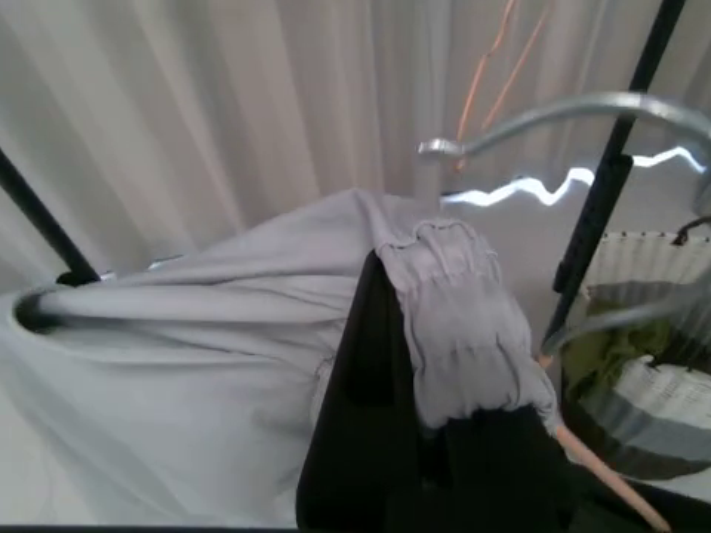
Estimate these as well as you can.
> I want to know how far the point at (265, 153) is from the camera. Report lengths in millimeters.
It's about 1372 millimeters away.
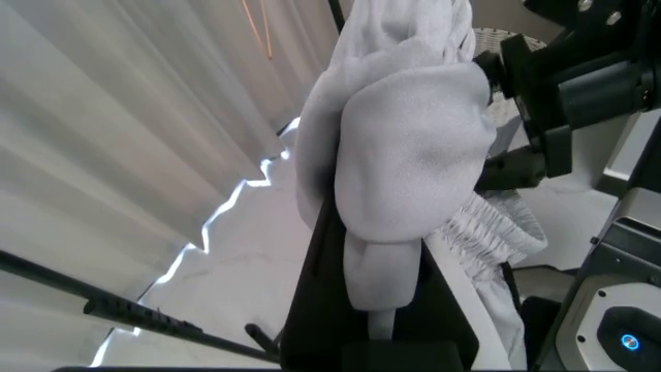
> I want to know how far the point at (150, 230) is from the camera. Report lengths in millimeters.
It's about 1354 millimeters away.
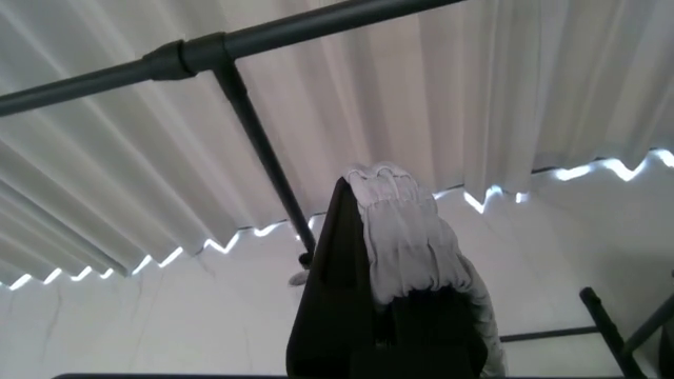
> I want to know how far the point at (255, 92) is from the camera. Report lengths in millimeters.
It's about 1133 millimeters away.
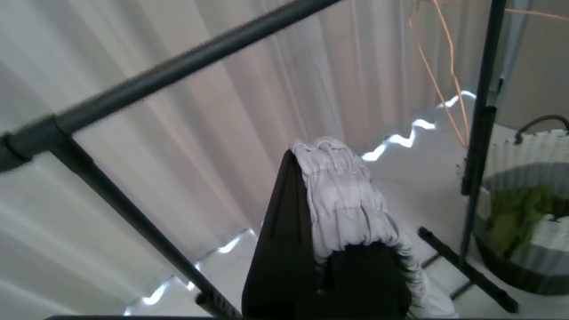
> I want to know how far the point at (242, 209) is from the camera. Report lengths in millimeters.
It's about 1387 millimeters away.
